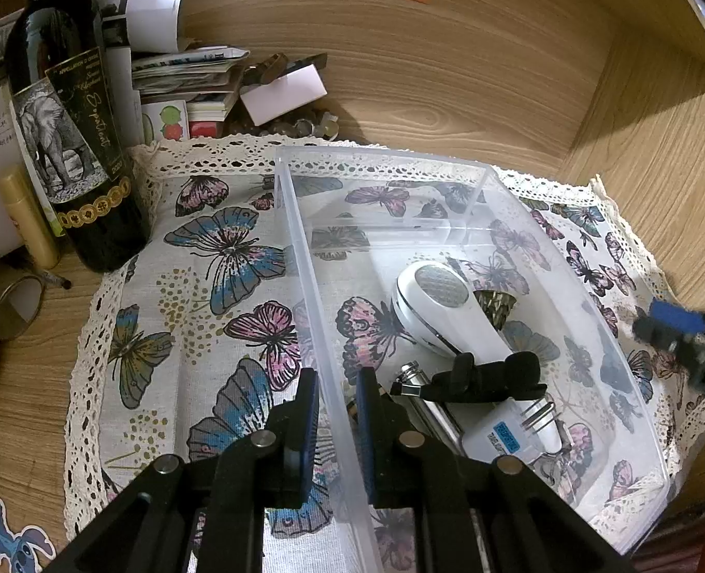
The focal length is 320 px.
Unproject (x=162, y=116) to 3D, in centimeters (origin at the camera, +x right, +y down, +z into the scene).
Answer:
(-14.4, -13.3, 18.7)

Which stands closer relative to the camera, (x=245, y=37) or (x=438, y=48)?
(x=245, y=37)

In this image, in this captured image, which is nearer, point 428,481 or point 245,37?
point 428,481

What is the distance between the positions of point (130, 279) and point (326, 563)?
8.28 inches

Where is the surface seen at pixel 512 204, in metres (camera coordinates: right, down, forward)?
(0.116, -0.060, 0.205)

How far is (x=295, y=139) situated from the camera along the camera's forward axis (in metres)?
0.247

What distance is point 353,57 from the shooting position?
0.283 meters

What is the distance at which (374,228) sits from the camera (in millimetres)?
242

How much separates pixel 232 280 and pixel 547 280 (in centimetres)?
20.9

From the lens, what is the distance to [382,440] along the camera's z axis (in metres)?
0.078

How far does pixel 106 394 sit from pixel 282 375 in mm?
105

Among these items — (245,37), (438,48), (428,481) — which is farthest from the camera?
(438,48)

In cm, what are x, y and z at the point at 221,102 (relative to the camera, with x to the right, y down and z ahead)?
(-10.1, -14.6, 20.5)

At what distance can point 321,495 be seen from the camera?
12.6 cm

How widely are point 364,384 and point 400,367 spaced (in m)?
0.080

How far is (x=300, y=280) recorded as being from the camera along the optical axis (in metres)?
0.120

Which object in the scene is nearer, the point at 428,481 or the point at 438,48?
the point at 428,481

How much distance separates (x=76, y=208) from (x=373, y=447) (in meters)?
0.219

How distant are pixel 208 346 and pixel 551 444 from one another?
0.209 m

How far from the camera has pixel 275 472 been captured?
2.68 inches

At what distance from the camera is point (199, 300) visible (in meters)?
0.183

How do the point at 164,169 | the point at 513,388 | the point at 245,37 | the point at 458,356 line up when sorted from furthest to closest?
1. the point at 245,37
2. the point at 164,169
3. the point at 458,356
4. the point at 513,388

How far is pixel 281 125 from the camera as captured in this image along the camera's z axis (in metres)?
0.255
